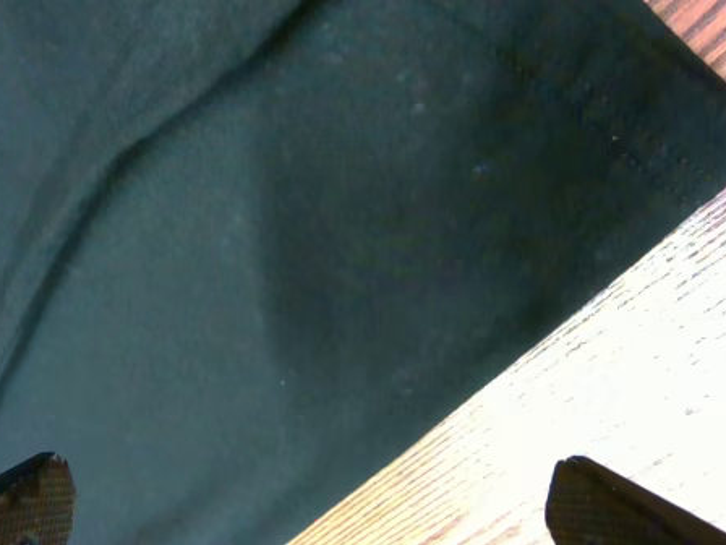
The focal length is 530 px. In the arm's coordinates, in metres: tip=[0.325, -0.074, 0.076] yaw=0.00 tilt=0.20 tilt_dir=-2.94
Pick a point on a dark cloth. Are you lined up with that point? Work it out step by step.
Dark cloth: pixel (201, 227)
Going straight down, the gripper lands at: (361, 284)
Error right in the image ≈ -0.053 m
Error up in the image ≈ 0.015 m
Image right, in the arm's axes = (cos(yaw), sin(yaw)) = (cos(0.00), sin(0.00)) = (1.000, 0.000)
Image up, in the arm's axes = (-sin(yaw), cos(yaw)) = (0.000, 1.000)
Move = error right × image right + error up × image up = -0.053 × (1.000, 0.000) + 0.015 × (0.000, 1.000) = (-0.053, 0.015) m
Target = tip + move = (0.325, -0.074) + (-0.053, 0.015) = (0.272, -0.059) m
Distance to move = √((-0.053)² + 0.015²) = 0.055 m
Lined up (within 0.02 m)? 0.055 ≥ 0.02, so no
